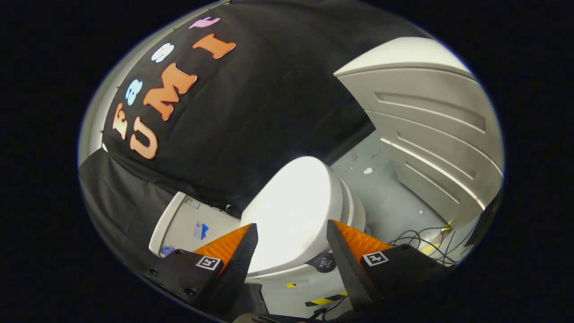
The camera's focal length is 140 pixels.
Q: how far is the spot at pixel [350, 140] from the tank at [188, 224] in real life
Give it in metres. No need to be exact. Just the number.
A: 1.40
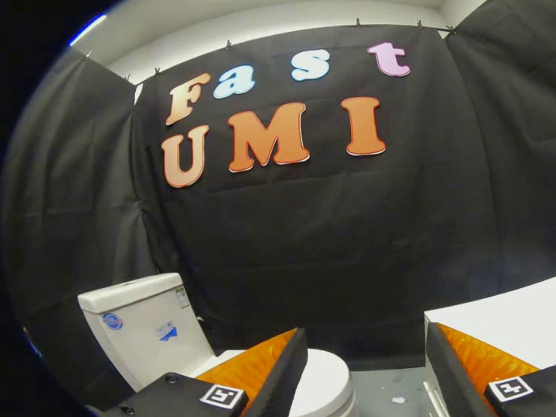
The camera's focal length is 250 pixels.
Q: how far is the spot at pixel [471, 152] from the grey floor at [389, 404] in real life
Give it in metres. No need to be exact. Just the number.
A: 1.54
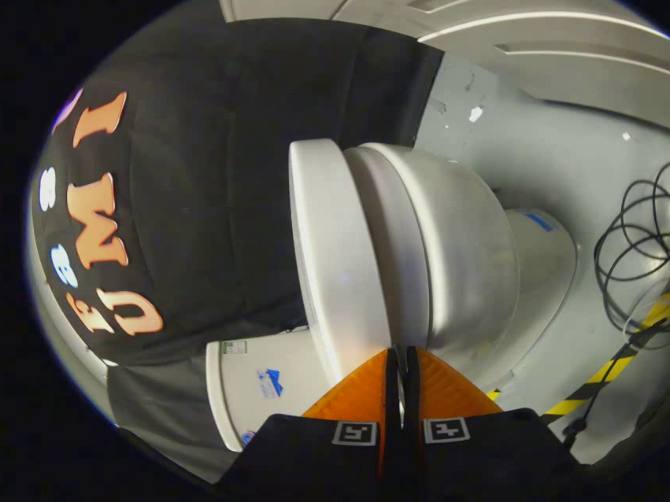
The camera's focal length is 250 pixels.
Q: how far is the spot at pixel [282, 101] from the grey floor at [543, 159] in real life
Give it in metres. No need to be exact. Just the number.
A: 0.94
